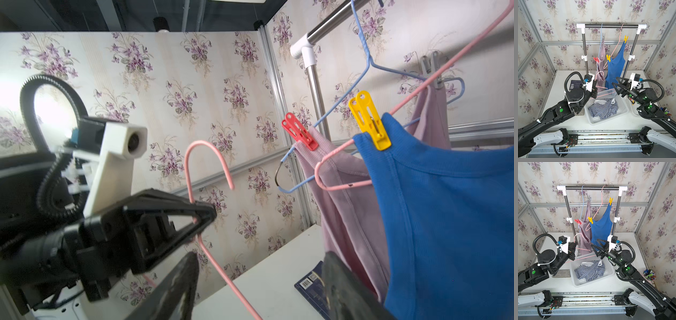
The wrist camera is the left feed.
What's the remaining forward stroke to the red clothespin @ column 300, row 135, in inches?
6.2 in
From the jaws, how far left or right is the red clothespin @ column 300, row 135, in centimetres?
right: 5.2 cm
